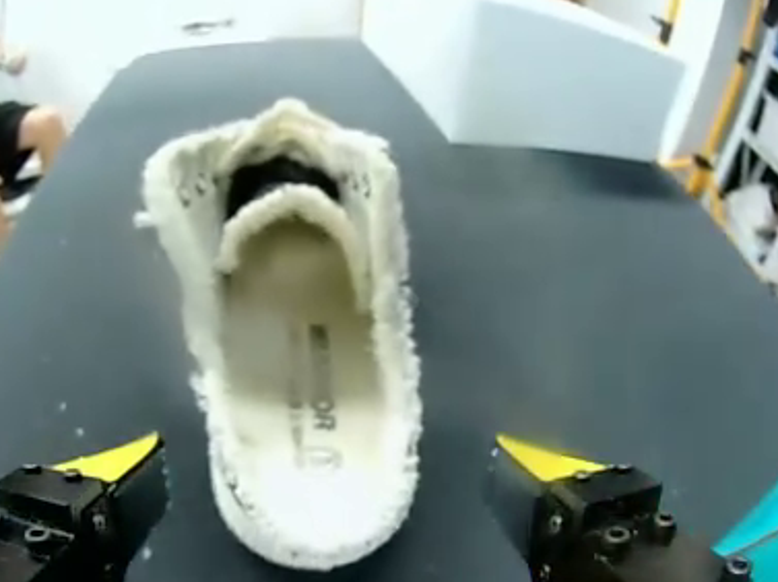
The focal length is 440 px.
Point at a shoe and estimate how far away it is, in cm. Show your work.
Position in the image: (273, 207)
Opposite edges: (196, 364), (410, 307)
Size in pixels = sqrt((410 - 196)^2 + (364 - 307)^2) = 221 px
True size ≈ 7.3 cm
Distance from the camera = focal length * true size / size in pixels = 440 * 7.3 / 221 = 14.5 cm
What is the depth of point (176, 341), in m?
0.210
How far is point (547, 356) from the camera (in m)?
0.212
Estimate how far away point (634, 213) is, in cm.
32.2
